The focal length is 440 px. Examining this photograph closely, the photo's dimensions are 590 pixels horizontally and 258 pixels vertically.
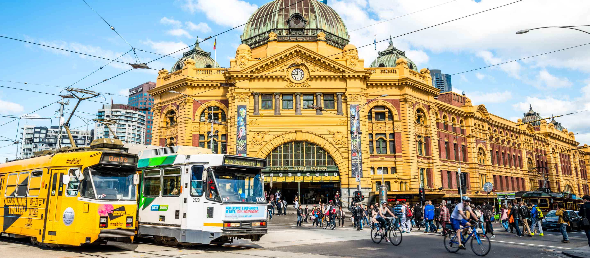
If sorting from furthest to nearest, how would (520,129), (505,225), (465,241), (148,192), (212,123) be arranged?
(520,129) → (212,123) → (505,225) → (148,192) → (465,241)

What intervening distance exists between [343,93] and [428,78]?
39.6 ft

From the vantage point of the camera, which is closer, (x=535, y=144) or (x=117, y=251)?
(x=117, y=251)

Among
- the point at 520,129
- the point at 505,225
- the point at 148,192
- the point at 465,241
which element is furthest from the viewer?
the point at 520,129

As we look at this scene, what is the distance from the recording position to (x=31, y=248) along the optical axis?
14930mm

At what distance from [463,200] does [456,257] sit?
6.86 ft

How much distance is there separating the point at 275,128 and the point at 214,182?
90.4ft

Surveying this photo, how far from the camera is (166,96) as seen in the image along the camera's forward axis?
1861 inches

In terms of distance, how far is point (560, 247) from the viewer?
53.4ft

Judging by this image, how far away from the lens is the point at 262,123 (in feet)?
139

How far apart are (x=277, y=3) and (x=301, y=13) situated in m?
3.44

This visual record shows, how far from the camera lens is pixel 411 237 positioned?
66.9ft

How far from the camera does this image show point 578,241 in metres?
19.6

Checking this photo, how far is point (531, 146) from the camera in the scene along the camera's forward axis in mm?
75500

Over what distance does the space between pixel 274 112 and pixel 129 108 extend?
34666 mm

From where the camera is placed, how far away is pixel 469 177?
57125 mm

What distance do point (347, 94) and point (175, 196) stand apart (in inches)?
1150

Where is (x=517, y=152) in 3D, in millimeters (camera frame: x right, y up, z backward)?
(35418, -3736, -70250)

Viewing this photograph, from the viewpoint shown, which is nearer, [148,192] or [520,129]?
[148,192]

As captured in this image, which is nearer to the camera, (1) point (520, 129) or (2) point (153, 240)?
(2) point (153, 240)

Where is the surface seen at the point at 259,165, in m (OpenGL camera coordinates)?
(-1.30, -1.34, -16.03)

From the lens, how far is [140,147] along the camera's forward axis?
1969cm

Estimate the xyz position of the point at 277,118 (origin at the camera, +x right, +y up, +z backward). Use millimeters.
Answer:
(-1646, 1055, -42438)
